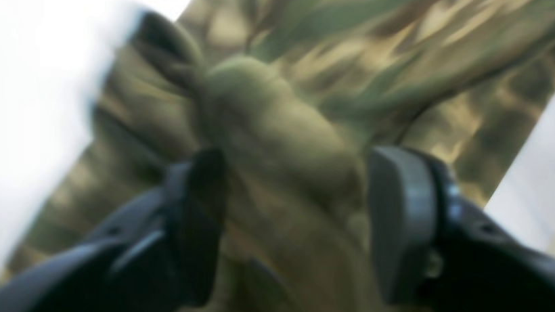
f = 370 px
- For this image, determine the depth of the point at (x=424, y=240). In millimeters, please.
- Estimated at 80 mm.
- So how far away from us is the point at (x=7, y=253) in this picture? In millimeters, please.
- Its depth is about 185 mm.
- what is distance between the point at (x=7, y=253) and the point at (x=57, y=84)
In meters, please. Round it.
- Close to 0.09 m.
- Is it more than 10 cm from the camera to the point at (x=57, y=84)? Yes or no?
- yes
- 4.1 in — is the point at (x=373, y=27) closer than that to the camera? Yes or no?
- no
